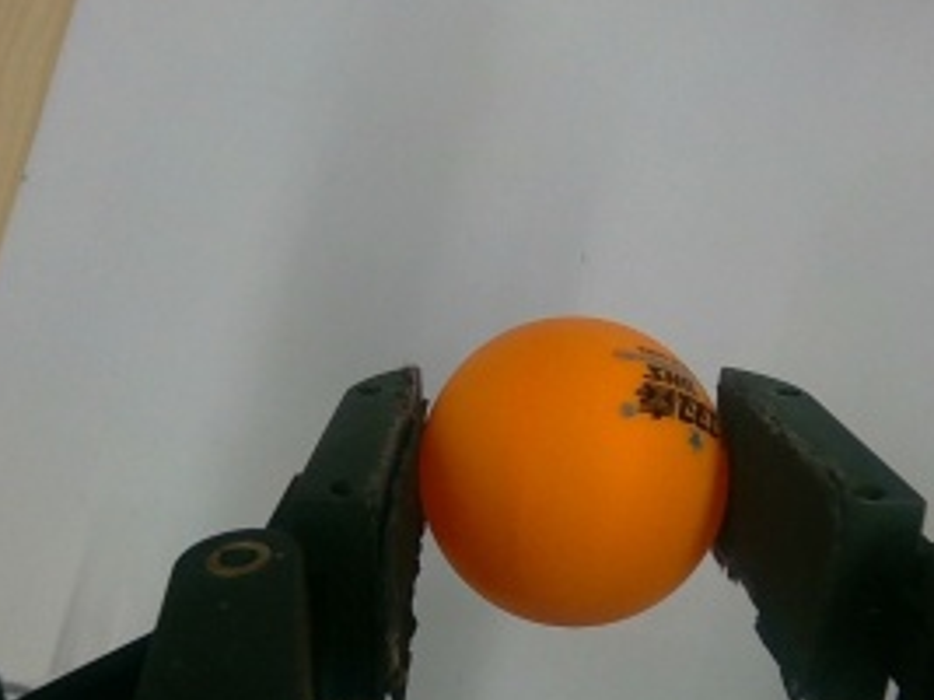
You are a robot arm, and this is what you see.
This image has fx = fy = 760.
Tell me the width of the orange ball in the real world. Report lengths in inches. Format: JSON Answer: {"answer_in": 1.3}
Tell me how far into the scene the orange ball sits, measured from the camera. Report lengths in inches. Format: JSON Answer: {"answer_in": 3.0}
